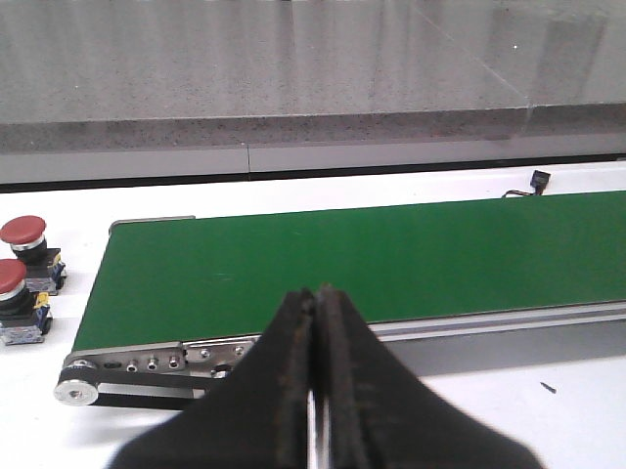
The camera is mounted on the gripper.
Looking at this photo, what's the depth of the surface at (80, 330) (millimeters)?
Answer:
350 mm
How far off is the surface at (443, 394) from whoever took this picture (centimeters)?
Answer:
39.5 cm
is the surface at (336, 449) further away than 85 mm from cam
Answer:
no
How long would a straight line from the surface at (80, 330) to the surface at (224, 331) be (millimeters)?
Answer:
103 mm
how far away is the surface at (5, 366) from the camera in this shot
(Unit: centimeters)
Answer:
40.4 cm
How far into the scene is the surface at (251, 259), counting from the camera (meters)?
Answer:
0.418 m
